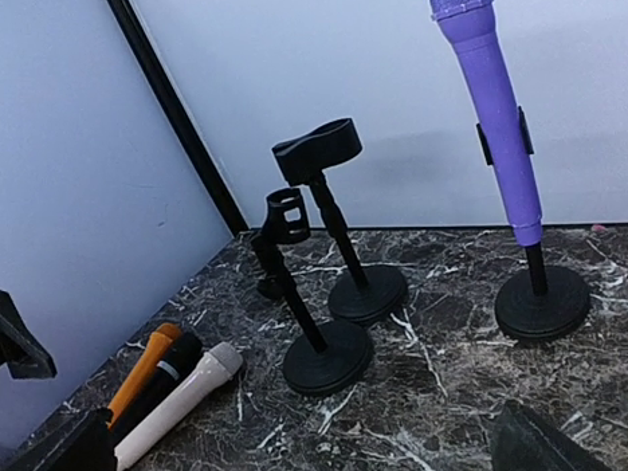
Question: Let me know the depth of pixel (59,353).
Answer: Approximately 0.735 m.

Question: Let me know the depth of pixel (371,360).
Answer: Approximately 0.515 m.

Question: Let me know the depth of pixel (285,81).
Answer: Approximately 0.709 m.

